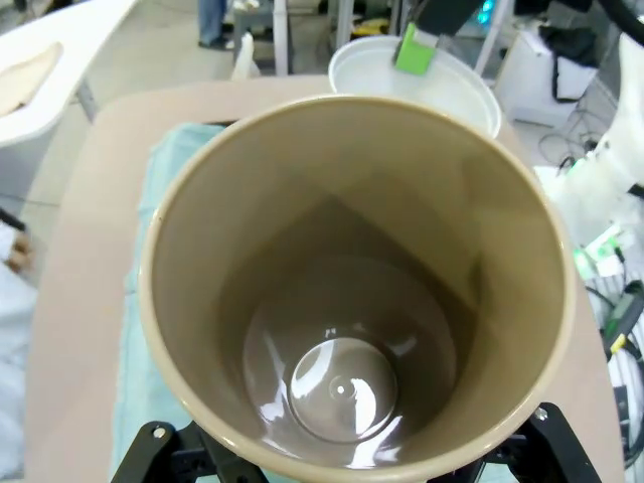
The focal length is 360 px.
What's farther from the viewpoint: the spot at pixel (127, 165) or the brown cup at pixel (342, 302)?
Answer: The spot at pixel (127, 165)
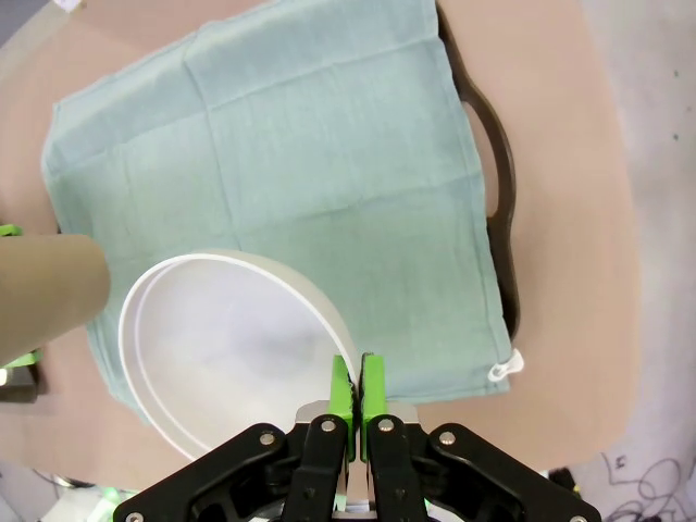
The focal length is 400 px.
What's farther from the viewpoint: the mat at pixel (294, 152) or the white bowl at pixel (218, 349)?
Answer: The mat
